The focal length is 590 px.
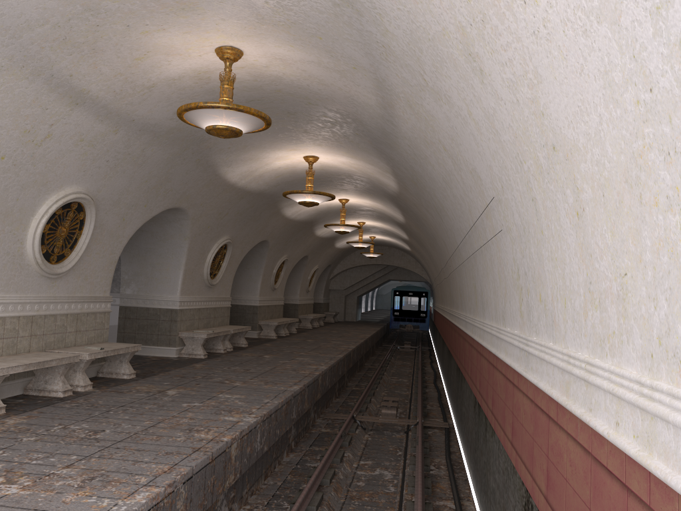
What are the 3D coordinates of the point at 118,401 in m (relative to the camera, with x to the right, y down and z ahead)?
(-2.70, 1.78, 7.19)

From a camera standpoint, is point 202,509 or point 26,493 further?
point 202,509

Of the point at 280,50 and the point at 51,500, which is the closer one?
the point at 51,500

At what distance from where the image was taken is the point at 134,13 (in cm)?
548

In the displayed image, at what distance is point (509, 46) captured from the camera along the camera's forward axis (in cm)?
260

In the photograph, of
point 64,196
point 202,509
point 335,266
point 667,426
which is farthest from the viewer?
point 335,266

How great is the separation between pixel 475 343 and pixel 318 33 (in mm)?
4176

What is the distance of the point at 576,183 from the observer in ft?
7.69

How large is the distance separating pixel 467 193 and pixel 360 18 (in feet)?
6.46

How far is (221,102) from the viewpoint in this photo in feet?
20.8

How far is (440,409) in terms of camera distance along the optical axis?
43.5 ft

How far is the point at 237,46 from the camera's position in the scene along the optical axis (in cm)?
629

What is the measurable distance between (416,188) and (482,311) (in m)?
3.47

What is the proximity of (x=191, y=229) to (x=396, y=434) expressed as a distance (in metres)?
5.61

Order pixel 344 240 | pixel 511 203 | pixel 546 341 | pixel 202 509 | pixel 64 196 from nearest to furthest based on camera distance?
pixel 546 341, pixel 511 203, pixel 202 509, pixel 64 196, pixel 344 240

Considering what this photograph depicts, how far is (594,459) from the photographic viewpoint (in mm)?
2306

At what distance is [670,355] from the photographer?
5.29 ft

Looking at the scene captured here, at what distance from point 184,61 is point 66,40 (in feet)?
4.42

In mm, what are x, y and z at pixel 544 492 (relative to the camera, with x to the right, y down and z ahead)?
(1092, 1266, 3150)

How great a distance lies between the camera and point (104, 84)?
6.50 meters

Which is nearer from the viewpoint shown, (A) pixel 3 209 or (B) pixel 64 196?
(A) pixel 3 209

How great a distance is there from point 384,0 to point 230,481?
4.49 m

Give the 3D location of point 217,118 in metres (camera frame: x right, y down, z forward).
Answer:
(-1.27, -1.41, 6.08)
